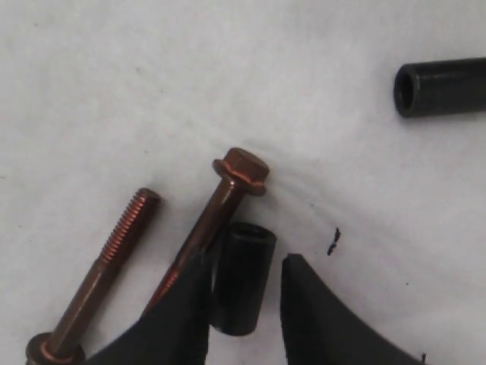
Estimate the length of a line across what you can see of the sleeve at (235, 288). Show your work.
Physical size ≈ 3.6 cm
Opposite edges: (225, 333), (251, 224)
Size in the image = √((251 - 225)² + (333 - 224)²) = 112 px
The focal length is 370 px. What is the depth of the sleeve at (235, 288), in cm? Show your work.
Distance from the camera = focal length × physical size / size in the image = 370 × 3.6 / 112 = 11.9 cm
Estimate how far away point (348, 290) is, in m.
0.140
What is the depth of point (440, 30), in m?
0.127
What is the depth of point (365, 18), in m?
0.126
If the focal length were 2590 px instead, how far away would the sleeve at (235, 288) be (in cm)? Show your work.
Distance from the camera = focal length × physical size / size in the image = 2590 × 3.6 / 112 = 83.2 cm
